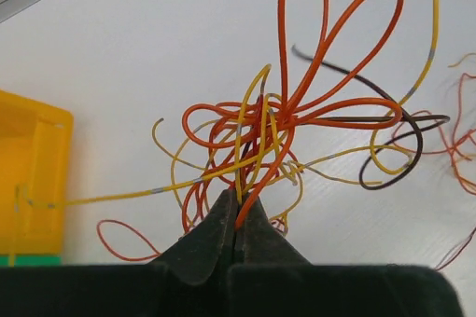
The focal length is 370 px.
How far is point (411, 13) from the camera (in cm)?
38.9
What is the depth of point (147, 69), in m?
0.360
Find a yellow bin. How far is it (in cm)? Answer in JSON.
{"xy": [11, 138], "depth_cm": 32.7}
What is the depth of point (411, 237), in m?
0.319
